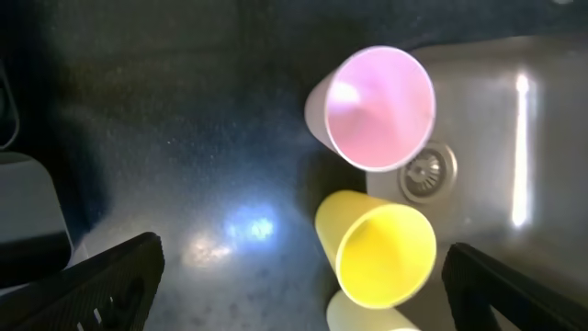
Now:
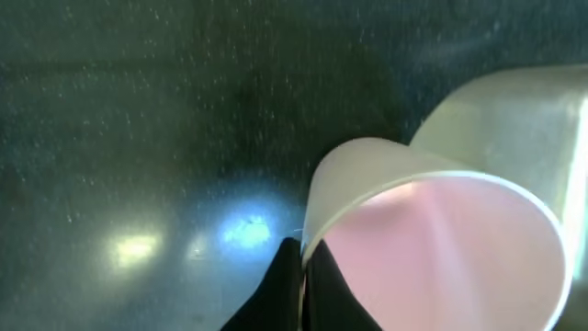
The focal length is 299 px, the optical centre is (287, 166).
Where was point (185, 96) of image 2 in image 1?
[235, 66]
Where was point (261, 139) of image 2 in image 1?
[279, 91]
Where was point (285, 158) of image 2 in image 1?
[294, 103]
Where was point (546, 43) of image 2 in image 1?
[452, 29]
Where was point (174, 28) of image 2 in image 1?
[228, 27]
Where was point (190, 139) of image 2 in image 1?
[239, 92]
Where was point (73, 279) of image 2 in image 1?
[173, 179]
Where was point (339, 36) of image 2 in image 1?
[322, 28]
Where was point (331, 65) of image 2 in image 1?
[318, 46]
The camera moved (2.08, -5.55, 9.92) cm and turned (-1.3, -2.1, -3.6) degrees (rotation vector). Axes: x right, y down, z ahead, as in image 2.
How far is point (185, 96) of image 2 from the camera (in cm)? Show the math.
Match in image 1: (235, 66)
Lens distortion: small
Corrected for the turn = (235, 66) rotated by (1.3, 2.1, 3.6) degrees = (252, 56)
Parallax in x = 252 − 185 = 67 px
Pixels from centre = 252 − 287 = -35 px
Depth = (focal length × move right − pixels from centre × move ahead) / parallax = (299 × 2.08 − (-35) × 9.92) / 67 = (621.92 − (-347.2)) / 67 = 969.12 / 67 = 14.5 cm
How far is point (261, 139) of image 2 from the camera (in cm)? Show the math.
Match in image 1: (279, 91)
Lens distortion: small
Corrected for the turn = (279, 91) rotated by (1.3, 2.1, 3.6) degrees = (295, 84)
Parallax in y = 84 − 139 = -55 px
Pixels from centre = 84 − 166 = -82 px
Depth = (focal length × move down − pixels from centre × move ahead) / parallax = (299 × (-5.55) − (-82) × 9.92) / (-55) = (-1659.45 − (-813.44)) / (-55) = -846.01 / (-55) = 15.4 cm
